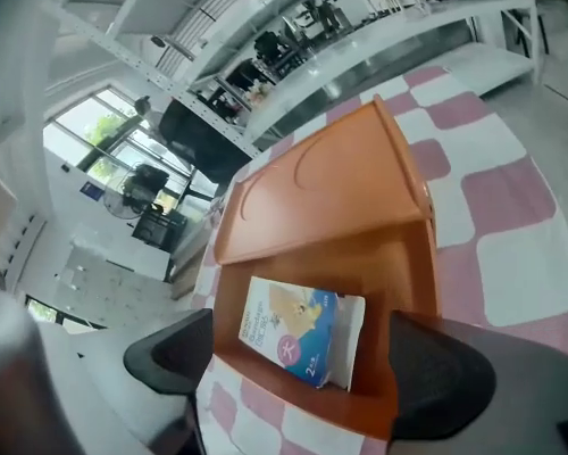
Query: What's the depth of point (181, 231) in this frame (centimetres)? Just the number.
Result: 295.3
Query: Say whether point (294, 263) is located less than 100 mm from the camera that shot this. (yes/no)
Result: No
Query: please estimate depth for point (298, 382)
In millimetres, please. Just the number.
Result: 125
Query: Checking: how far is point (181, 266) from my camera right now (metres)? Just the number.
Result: 2.307
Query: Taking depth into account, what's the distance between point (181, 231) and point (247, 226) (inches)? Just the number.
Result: 129.6
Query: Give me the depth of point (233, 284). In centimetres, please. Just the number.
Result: 23.8
